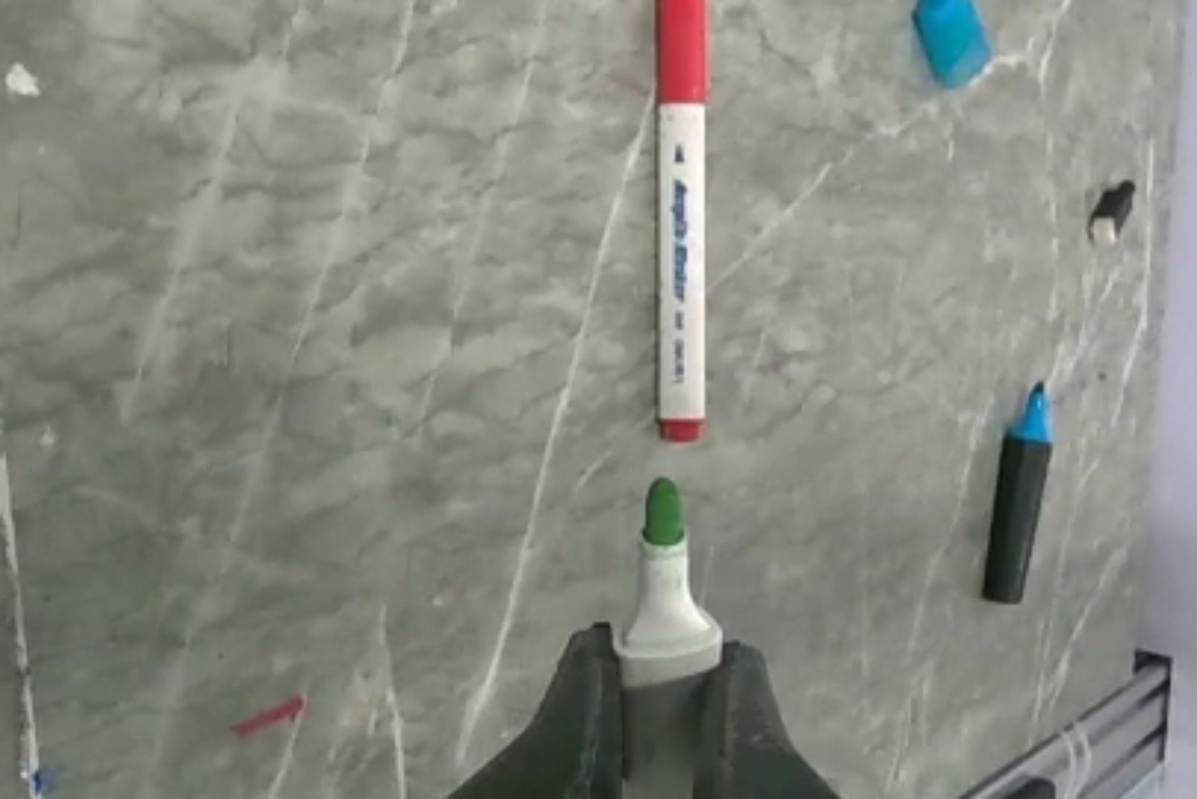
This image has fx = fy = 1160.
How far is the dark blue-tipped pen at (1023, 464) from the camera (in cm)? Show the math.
Physical size: about 9.8 cm
Endpoints: (1001, 603), (1037, 385)
Apparent size = sqrt((1037 - 1001)^2 + (603 - 385)^2) = 221 px
Depth = focal length * physical size / apparent size = 1160 * 9.8 / 221 = 51.4 cm
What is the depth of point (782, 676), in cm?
40.1
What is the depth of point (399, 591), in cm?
27.2
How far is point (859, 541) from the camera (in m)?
0.428
